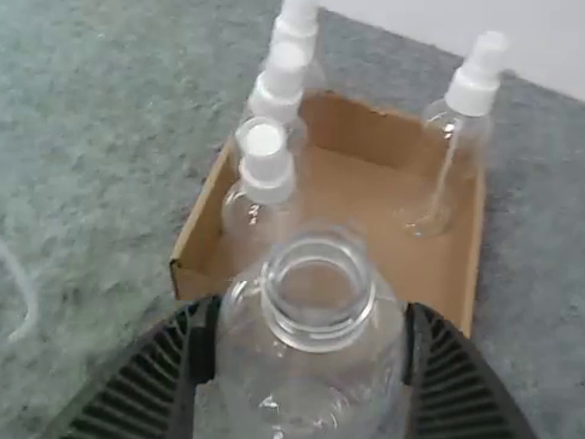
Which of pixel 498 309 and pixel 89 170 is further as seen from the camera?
pixel 89 170

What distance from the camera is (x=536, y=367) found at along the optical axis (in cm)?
30.0

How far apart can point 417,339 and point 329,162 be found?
27.0cm

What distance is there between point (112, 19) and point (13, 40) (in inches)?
3.34

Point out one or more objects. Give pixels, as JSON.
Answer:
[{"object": "clear uncapped bottle", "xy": [313, 397]}]

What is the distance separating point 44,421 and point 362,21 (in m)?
0.454

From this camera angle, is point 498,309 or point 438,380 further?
point 498,309

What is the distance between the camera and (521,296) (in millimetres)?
323

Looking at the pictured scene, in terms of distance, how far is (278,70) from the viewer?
267 millimetres

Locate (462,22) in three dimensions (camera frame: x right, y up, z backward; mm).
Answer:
(164, 190, -518)

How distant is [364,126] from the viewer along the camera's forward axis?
14.29 inches

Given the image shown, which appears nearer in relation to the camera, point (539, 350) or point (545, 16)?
point (539, 350)

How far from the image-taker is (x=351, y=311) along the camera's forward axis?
0.113m

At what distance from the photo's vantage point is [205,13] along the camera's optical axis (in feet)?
1.709

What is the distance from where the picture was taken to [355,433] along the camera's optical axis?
0.132 metres

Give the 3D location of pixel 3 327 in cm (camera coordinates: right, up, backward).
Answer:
(-15.7, -5.8, -30.0)

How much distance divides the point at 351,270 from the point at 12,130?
0.366 metres

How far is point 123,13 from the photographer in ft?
1.649
